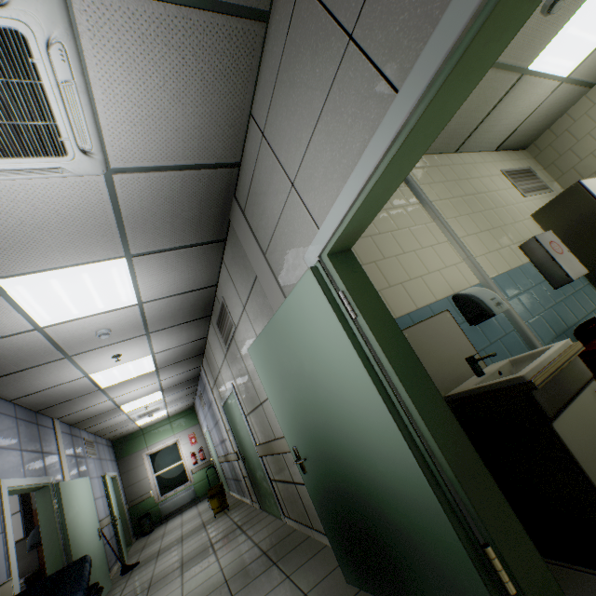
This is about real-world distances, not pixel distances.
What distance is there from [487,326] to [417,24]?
7.49 ft

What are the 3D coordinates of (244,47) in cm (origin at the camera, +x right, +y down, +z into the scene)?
(-32, -148, 177)

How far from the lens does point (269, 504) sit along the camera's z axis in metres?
5.02

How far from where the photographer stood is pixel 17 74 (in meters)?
1.39

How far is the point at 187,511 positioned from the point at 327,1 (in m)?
13.0

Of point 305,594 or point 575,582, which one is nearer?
point 575,582

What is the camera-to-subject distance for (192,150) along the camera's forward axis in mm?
2197

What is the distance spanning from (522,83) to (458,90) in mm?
3333

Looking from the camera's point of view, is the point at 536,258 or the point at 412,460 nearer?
the point at 412,460

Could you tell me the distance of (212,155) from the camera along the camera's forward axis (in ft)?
7.60

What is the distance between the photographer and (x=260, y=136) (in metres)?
2.14

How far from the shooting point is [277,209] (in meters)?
2.21

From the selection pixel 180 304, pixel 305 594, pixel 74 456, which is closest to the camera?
pixel 305 594

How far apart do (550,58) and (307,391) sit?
422cm

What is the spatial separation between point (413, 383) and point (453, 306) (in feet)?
4.10

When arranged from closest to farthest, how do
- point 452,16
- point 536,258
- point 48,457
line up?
point 452,16 → point 536,258 → point 48,457

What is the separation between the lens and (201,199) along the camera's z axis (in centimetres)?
266

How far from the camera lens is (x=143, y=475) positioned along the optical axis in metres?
10.8

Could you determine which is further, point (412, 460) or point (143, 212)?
point (143, 212)

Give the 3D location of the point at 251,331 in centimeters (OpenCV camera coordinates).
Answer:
(-54, 38, 346)

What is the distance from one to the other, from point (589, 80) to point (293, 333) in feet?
17.0

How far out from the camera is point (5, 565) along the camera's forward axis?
3.27m

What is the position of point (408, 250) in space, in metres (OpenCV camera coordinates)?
(1.00, -0.43, 2.70)
